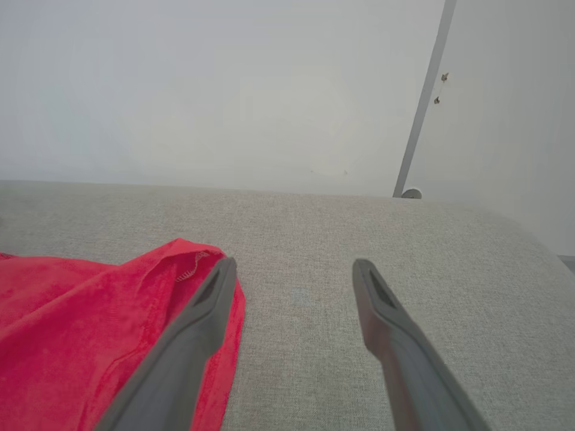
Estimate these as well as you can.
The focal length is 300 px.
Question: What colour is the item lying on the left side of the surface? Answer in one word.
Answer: Red

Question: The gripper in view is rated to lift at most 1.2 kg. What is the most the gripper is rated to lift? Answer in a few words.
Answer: 1.2 kg

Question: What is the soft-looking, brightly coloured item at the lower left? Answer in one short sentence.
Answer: It is a piece of cloth.

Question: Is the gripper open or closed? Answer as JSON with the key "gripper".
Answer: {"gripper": "open"}

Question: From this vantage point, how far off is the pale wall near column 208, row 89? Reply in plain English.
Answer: 50.1cm from the camera.

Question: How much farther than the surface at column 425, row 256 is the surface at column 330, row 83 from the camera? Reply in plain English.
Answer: The surface at column 330, row 83 is 20.2cm farther back.

